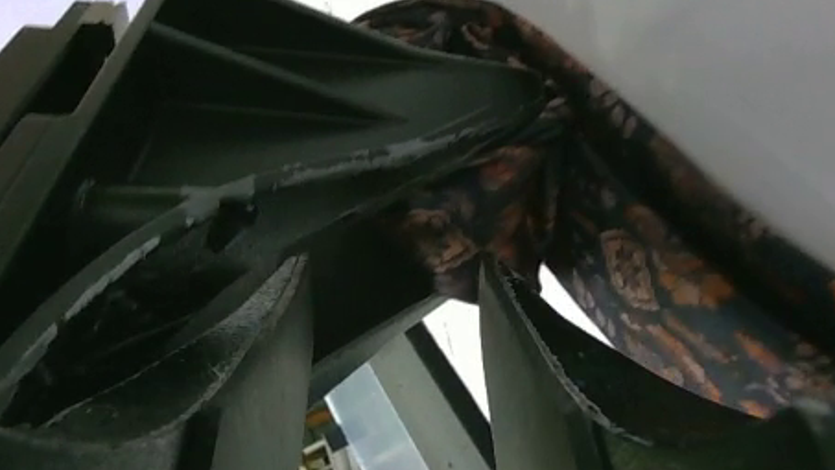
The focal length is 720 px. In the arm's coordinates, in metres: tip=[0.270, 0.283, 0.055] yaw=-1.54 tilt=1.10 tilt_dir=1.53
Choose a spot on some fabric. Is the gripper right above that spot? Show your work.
Fabric: at (681, 277)
Where the gripper would land: (438, 256)
Error right in the picture: about 0.034 m
Error up in the picture: about 0.015 m, ignoring height (the point only appears below the landing spot because of the viewpoint)
Picture right, in the arm's axes = (cos(yaw), sin(yaw)) = (cos(-1.54), sin(-1.54)) = (0.031, -1.000)
Picture up, in the arm's axes = (-sin(yaw), cos(yaw)) = (1.000, 0.031)
Move = error right * picture right + error up * picture up = 0.034 * (0.031, -1.000) + 0.015 * (1.000, 0.031) = (0.016, -0.034) m
Goal = tip + move = (0.270, 0.283) + (0.016, -0.034) = (0.286, 0.249) m
Length of the move = sqrt(0.016^2 + (-0.034)^2) = 0.038 m
Lined up (within 0.02 m)? 0.038 >= 0.02, so no
